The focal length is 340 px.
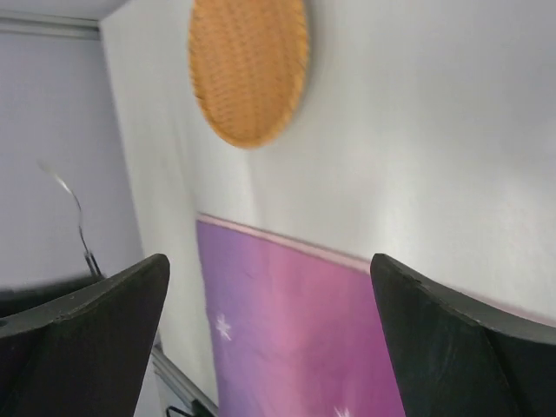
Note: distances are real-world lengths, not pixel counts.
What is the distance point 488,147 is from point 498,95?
0.099 ft

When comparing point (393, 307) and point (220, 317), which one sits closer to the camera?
point (393, 307)

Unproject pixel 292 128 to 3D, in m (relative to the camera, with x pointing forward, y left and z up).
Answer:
(0.326, -0.014, 0.080)

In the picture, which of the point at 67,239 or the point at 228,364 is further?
the point at 67,239

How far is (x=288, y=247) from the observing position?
371mm

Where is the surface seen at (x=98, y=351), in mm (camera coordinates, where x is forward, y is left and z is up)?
(89, 48, -37)

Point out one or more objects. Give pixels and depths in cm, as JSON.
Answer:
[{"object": "wicker mat", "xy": [248, 69], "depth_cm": 33.5}]

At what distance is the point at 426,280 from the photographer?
0.362 ft

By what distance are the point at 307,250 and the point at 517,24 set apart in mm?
242

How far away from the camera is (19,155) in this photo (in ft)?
1.990

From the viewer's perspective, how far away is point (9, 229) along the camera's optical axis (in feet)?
2.024

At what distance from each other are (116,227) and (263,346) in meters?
0.468

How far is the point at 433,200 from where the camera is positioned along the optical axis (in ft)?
0.797

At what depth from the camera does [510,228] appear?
211 mm

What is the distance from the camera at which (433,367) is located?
3.65 inches

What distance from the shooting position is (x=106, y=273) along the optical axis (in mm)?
749

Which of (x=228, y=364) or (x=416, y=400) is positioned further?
(x=228, y=364)
